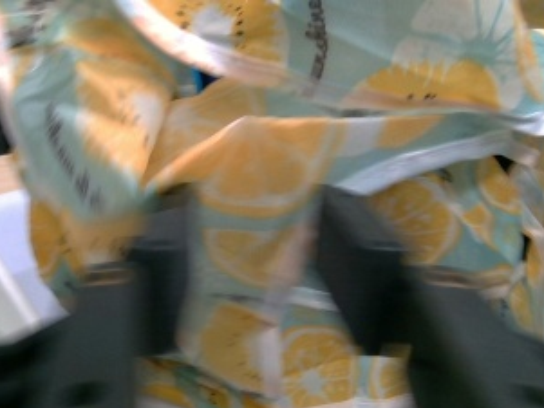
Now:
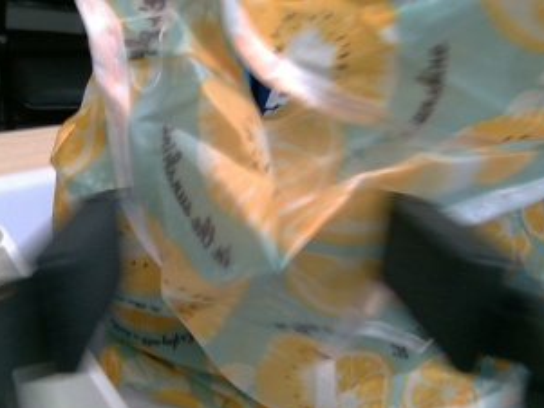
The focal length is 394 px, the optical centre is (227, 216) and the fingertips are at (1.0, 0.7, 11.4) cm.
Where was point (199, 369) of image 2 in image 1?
[183, 362]
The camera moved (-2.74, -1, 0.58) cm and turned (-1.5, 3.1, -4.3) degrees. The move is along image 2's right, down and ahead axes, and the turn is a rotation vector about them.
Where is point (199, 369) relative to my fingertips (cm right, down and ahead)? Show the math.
Same point in image 1: (183, 362)
Lens distortion: small
With the camera's turn undone = (183, 362) rotated by (1.5, -3.1, 4.3) degrees = (151, 347)
Disparity in x = 151 - 199 = -48 px
Pixels from centre = 151 - 227 = -76 px
Depth = (focal length × move right - pixels from centre × move ahead) / disparity = (394 × (-2.74) - (-76) × 0.58) / (-48) = (-1079.56 - (-44.08)) / (-48) = -1035.48 / (-48) = 21.6 cm
Right of the camera = (x - centre x) × depth / focal length = (199 - 227) × 21.6 / 394 = -1.5 cm
Down from the camera = (y - centre y) × depth / focal length = (369 - 216) × 21.6 / 394 = 8.4 cm
Offset = (right, down, depth) - fingertips = (-1.5, 8.4, 21.6) - (1.0, 0.7, 11.4) = (-2.5, 7.7, 10.2) cm
Between the fingers? no
